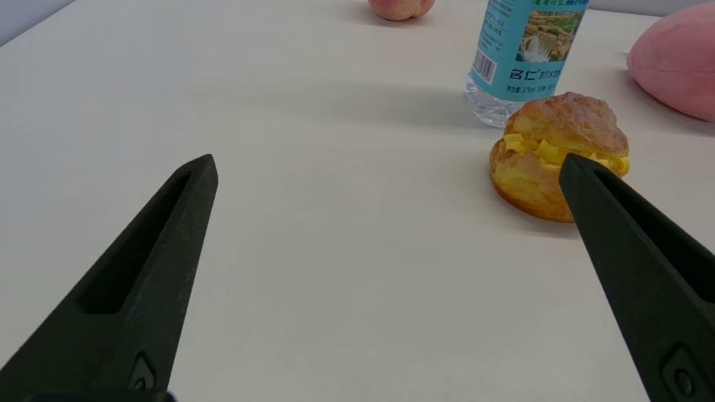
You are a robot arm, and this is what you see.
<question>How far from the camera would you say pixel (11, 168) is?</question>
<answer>Approx. 26.6 centimeters.</answer>
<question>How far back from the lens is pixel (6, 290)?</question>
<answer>Approx. 20.5 centimeters.</answer>
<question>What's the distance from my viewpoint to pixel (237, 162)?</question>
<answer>Approx. 28.8 centimeters.</answer>
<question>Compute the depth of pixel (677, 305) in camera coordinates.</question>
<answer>Approx. 7.6 centimeters.</answer>
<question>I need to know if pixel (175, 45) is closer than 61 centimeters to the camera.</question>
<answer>Yes.</answer>
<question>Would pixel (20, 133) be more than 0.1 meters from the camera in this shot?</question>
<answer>Yes.</answer>
